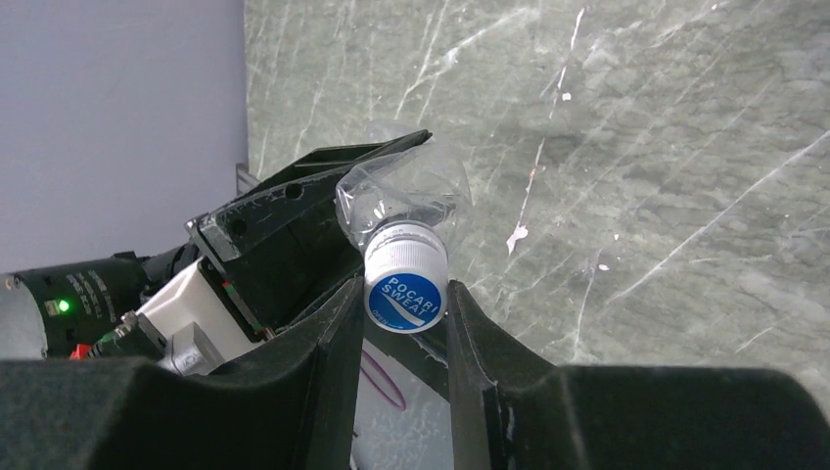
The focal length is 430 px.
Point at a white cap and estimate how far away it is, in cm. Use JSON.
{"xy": [404, 258], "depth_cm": 14.5}
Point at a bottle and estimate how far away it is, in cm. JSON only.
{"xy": [404, 203], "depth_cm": 17.8}
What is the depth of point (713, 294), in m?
0.303
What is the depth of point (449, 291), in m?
0.145
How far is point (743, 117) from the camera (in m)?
0.267
